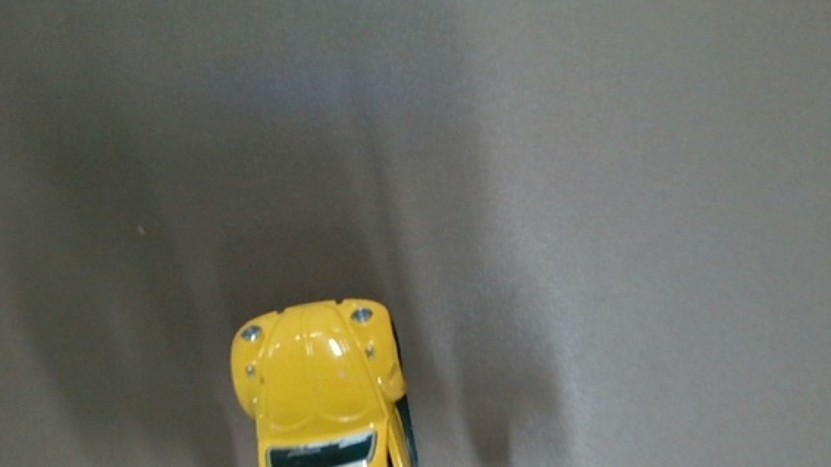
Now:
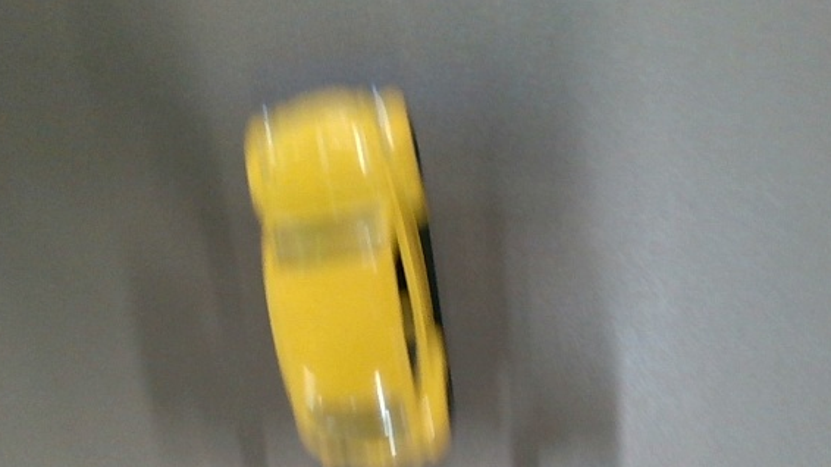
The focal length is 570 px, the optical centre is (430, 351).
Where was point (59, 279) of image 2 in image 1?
out of view
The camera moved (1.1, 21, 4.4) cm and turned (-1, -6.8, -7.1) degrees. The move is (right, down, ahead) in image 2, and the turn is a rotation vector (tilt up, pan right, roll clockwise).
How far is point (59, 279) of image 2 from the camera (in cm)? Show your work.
Match in image 1: out of view, so can't triangulate
Depth ≈ 18.1 cm
